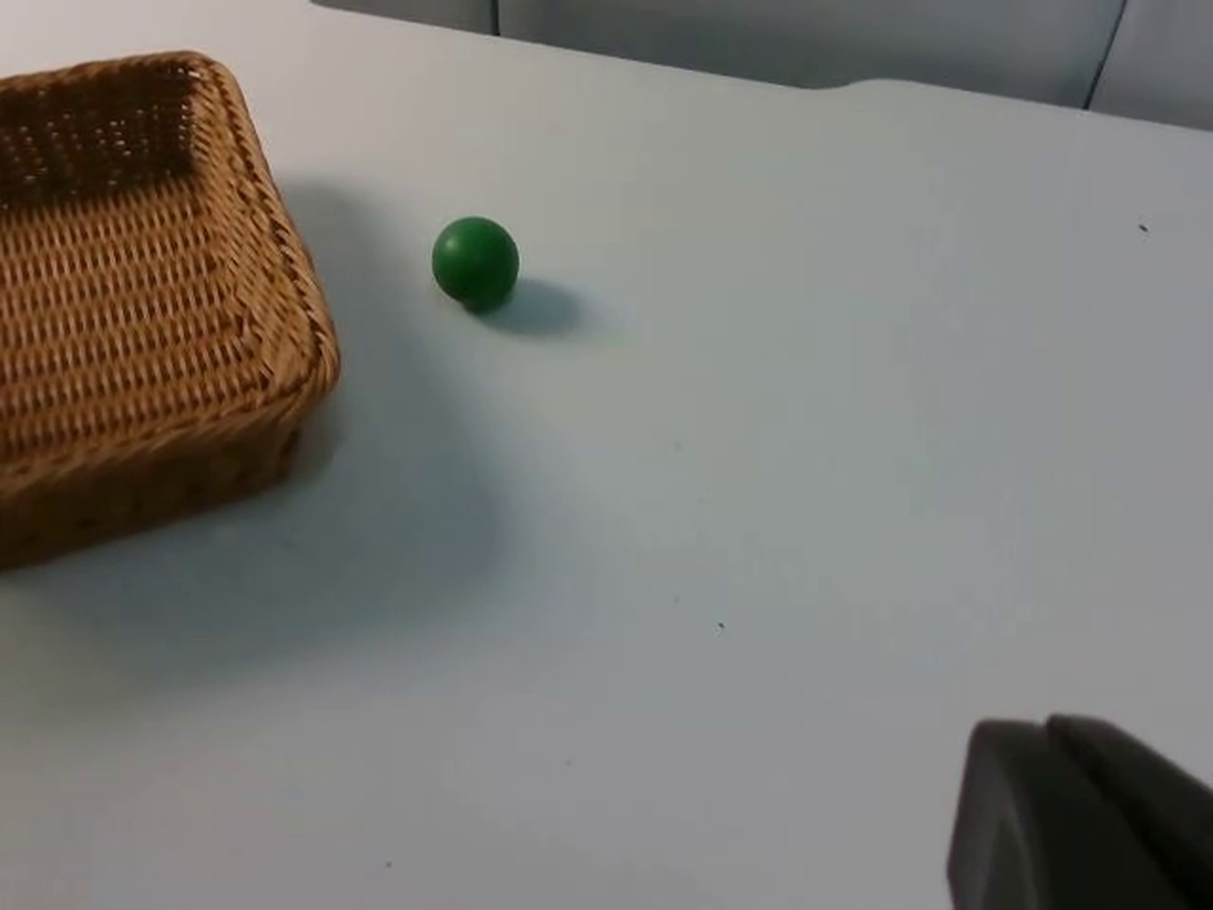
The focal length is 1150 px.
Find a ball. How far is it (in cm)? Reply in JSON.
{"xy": [474, 247], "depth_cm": 56.1}
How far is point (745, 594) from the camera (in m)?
0.472
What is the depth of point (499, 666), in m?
0.447
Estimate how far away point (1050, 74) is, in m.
0.776
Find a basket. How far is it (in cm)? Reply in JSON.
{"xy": [171, 345], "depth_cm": 55.0}
